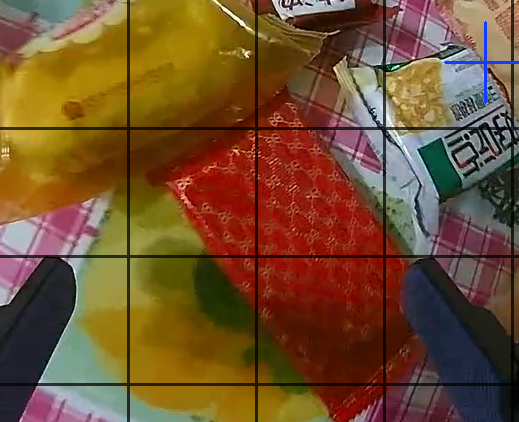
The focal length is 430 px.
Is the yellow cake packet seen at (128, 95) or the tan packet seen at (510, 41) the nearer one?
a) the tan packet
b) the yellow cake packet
b)
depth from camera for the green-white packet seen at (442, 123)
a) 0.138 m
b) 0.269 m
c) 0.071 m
a)
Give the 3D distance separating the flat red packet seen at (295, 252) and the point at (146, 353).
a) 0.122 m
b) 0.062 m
b)
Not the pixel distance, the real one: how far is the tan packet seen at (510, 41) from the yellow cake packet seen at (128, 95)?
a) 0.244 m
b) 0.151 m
b)
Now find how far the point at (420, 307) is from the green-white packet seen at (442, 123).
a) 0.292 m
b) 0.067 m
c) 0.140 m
b)
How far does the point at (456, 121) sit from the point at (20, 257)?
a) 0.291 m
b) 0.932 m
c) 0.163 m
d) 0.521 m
c)
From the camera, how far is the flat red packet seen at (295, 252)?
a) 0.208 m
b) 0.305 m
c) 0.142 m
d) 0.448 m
c)
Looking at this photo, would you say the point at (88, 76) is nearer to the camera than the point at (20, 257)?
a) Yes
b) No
a)
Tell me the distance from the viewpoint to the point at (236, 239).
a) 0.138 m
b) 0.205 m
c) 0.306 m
a)
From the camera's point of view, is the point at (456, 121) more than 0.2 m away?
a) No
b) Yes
a)
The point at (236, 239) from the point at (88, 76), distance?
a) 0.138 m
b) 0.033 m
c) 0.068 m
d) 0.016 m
c)
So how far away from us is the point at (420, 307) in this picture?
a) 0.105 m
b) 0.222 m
a)
